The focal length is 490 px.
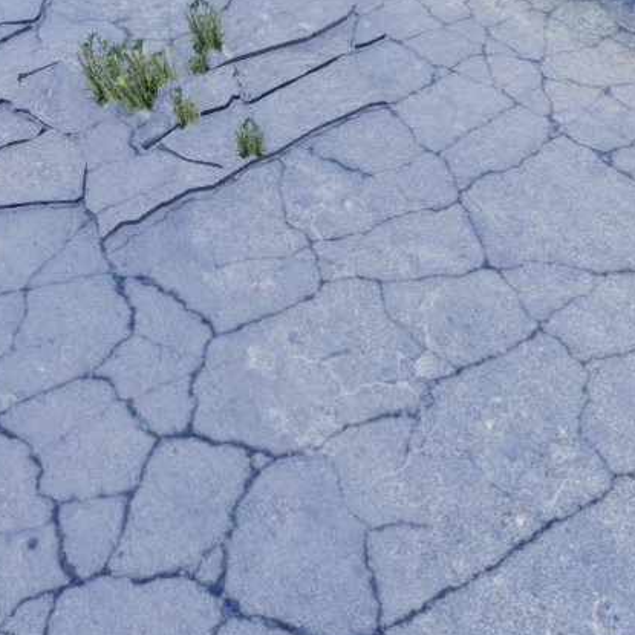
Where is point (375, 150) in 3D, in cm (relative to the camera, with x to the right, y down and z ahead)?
(40, -120, 355)

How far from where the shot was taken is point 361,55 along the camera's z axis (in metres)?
4.09

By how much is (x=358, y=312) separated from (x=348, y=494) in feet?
3.35

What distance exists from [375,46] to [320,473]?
138 inches

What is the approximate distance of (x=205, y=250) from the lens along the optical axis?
10.4 feet

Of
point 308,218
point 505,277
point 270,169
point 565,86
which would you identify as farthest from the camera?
point 565,86

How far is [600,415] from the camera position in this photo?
2.60 meters

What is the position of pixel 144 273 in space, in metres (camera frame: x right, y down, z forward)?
(-1.13, -0.29, 3.09)

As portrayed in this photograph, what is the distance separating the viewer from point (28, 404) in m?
2.67

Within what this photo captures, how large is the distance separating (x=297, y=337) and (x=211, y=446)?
770mm

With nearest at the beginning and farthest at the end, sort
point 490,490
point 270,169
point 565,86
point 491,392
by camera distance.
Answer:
1. point 490,490
2. point 491,392
3. point 270,169
4. point 565,86

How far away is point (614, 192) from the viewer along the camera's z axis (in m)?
3.30

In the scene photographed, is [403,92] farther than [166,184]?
Yes

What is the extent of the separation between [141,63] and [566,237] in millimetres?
3295

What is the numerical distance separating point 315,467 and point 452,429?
2.36ft

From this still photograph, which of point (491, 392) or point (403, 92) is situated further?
point (403, 92)

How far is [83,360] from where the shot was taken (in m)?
2.79

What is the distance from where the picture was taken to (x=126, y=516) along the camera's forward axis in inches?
93.6

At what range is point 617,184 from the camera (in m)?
3.33

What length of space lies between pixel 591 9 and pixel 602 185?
6.53ft

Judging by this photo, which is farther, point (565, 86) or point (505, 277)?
point (565, 86)

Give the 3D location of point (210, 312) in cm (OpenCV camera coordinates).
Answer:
(-66, -3, 293)

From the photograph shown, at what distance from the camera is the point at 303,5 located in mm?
4359
